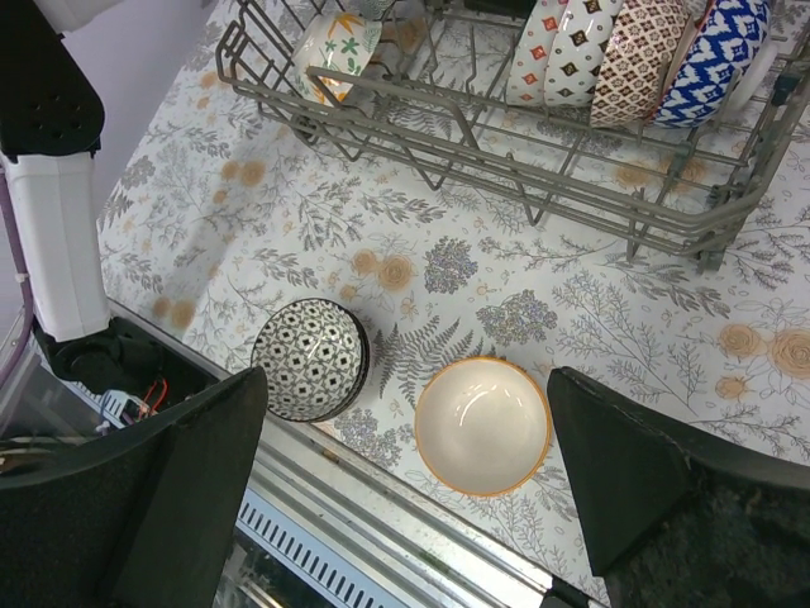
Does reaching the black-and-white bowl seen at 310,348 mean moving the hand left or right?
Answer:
Left.
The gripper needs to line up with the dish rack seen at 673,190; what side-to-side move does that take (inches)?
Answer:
Right 9.4 inches.
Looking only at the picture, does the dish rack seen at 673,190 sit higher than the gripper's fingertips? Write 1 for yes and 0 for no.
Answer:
1.
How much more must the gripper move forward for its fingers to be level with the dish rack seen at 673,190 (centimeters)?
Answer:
28.6 centimeters.
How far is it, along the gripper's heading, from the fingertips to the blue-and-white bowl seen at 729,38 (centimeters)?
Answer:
26.9 centimeters.
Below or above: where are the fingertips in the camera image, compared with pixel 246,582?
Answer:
Above.
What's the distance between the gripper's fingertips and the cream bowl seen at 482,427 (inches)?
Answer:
11.7 inches.
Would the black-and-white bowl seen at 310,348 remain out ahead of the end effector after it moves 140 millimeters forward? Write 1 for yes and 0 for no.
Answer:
1
